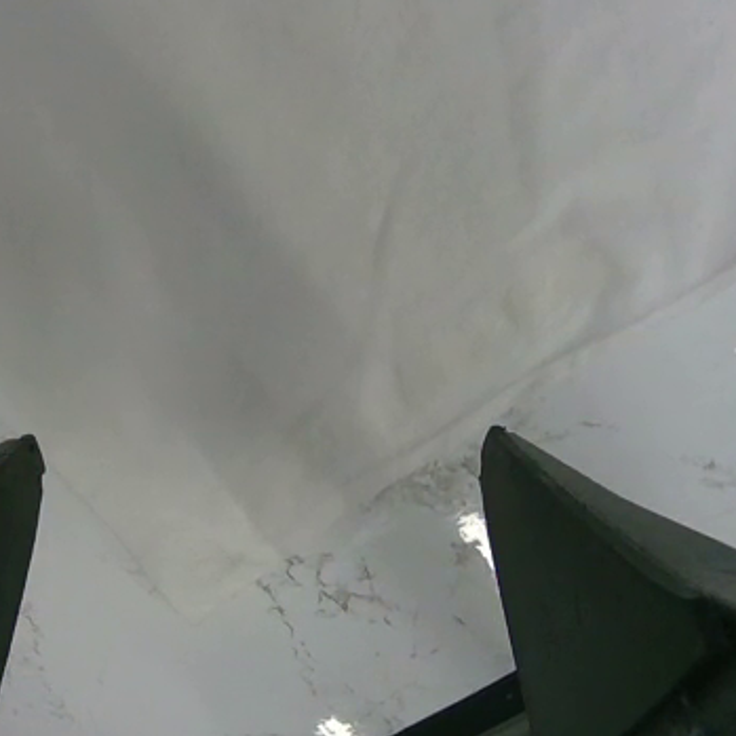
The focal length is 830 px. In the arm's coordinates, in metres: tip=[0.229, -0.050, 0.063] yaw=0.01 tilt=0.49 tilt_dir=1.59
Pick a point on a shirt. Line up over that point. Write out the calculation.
Shirt: at (319, 161)
Spot straight below the gripper: (262, 341)
Offset right in the image ~ 0.013 m
Offset up in the image ~ 0.043 m
Image right, in the arm's axes = (cos(yaw), sin(yaw)) = (cos(0.01), sin(0.01)) = (1.000, 0.010)
Image up, in the arm's axes = (-sin(yaw), cos(yaw)) = (-0.010, 1.000)
Move = offset right * image right + offset up * image up = 0.013 * (1.000, 0.010) + 0.043 * (-0.010, 1.000) = (0.013, 0.043) m
Target = tip + move = (0.229, -0.050) + (0.013, 0.043) = (0.242, -0.007) m
Distance to move = sqrt(0.013**2 + 0.043**2) = 0.045 m
Lined up already (within 0.02 m)? 0.045 >= 0.02, so no
